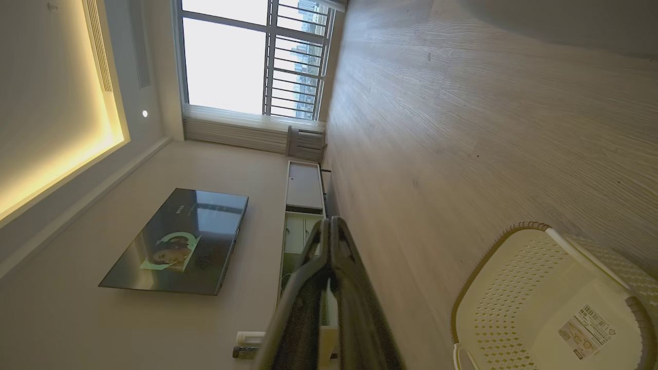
depth of the wall-mounted television near (177, 241)
In feet, please.
about 6.6 ft

Would you say the point at (189, 198) lies more than 20 ft from where the camera is?
nope

Find the distance between the point at (134, 299) and the camera. In feet, please.
about 5.5 ft

What depth would a depth sensor at the camera report for the point at (185, 328), in feet?
about 5.1 ft

How far are the point at (447, 39) and the wall-mounted television near (177, 241) from each other, in feet?
about 7.2 ft

